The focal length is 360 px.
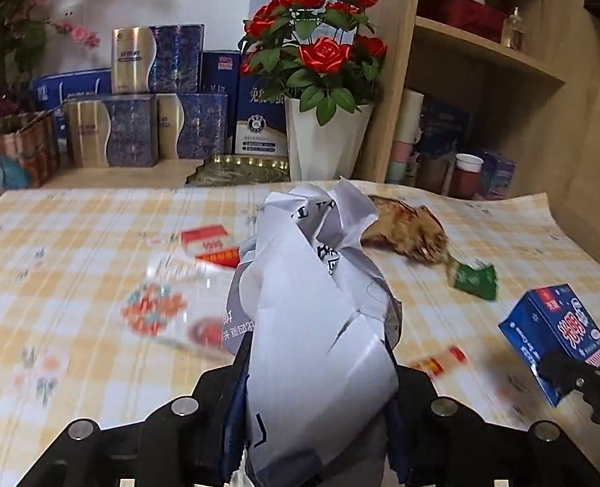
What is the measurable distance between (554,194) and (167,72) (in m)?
0.958

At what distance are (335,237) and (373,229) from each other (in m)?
0.351

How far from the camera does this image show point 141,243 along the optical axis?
1.433 feet

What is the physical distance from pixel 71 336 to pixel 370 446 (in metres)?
0.312

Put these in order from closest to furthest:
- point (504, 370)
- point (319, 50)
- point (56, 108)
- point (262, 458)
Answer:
point (262, 458), point (504, 370), point (319, 50), point (56, 108)

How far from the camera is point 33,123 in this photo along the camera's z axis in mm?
568

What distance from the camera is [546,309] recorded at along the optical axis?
0.664ft

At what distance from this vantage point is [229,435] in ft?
0.235

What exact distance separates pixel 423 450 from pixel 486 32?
0.924m

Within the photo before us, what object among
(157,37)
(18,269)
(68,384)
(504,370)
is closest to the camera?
(68,384)

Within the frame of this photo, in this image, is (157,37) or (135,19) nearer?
(157,37)

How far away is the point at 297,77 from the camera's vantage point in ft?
1.799

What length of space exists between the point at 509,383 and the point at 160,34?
853 mm

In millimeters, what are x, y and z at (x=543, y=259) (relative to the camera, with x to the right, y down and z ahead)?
(436, 28, 533)

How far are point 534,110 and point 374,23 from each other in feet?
1.442

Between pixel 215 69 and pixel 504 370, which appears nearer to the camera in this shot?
pixel 504 370

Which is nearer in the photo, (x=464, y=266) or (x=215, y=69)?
(x=464, y=266)

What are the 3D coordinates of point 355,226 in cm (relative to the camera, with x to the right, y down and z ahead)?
(2.0, -0.6, 12.8)

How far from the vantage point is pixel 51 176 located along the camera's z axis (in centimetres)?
68.0

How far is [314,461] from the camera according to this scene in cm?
7.9

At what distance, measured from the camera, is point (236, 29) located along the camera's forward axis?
0.795 metres

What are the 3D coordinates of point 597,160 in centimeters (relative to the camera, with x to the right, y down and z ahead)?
(70.2, -20.1, 61.1)

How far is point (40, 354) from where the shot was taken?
256 millimetres
